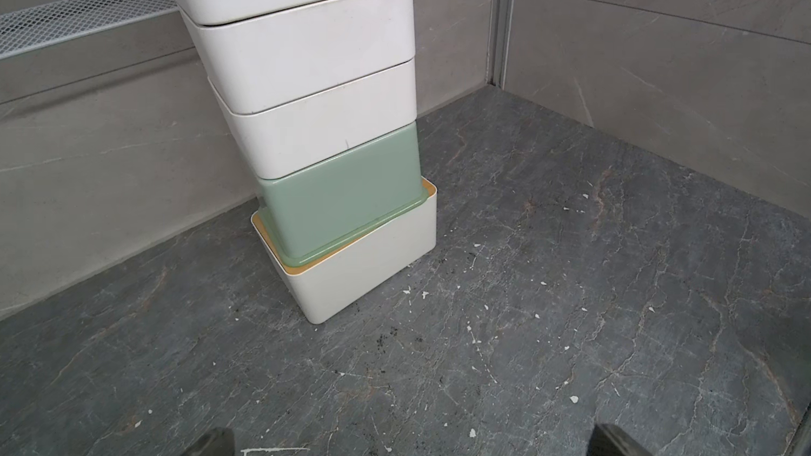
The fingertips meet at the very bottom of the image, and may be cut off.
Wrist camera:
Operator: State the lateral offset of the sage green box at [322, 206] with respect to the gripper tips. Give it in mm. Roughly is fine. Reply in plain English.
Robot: 93 mm to the left to line up with the sage green box.
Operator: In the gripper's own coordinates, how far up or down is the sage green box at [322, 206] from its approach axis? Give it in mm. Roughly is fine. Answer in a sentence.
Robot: The up/down offset of the sage green box at [322, 206] from the tool axis, in the gripper's frame, is 44 mm down.
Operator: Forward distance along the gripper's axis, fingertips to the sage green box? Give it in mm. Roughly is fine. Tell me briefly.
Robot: Roughly 288 mm ahead of the tips.
